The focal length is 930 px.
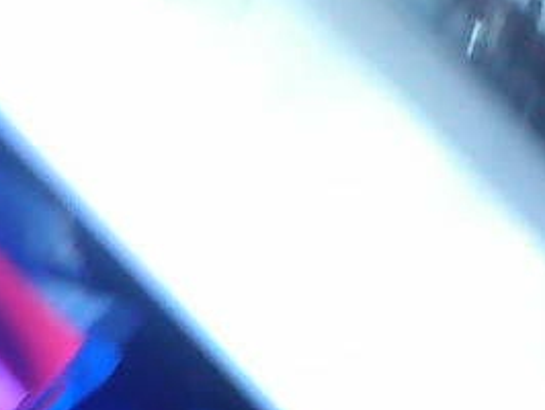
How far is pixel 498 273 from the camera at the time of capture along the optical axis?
0.607 feet

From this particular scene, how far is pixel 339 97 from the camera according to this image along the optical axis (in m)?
0.18

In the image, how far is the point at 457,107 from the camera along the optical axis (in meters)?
0.17

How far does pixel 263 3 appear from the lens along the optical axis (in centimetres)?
17.3

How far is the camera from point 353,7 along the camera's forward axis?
0.551 feet

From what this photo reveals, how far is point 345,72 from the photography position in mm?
177

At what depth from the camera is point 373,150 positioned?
0.590ft

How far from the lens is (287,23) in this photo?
0.572 feet

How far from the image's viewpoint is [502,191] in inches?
7.04
